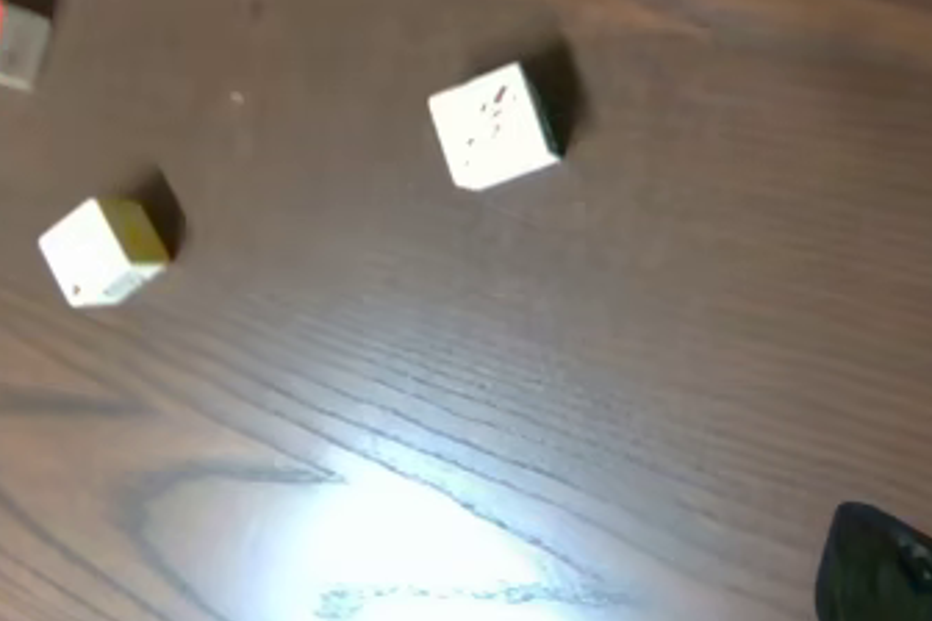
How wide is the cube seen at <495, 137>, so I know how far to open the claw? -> 3.2 cm.
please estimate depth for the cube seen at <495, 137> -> 27.7 cm.
